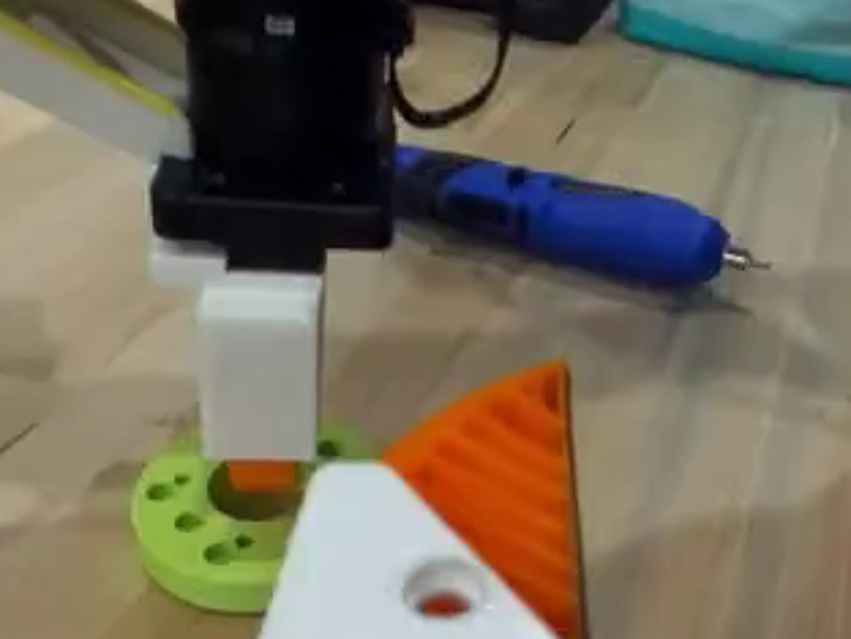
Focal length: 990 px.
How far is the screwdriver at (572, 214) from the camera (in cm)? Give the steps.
True size ≈ 4.7 cm
Opposite edges: (561, 267), (580, 178)
Size in pixels = √((580 − 561)² + (267 − 178)²) = 91 px
Distance = focal length × true size ÷ size in pixels = 990 × 4.7 ÷ 91 = 51.1 cm
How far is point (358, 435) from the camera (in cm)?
38.3
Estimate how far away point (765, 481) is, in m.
0.414
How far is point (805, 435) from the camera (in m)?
0.443
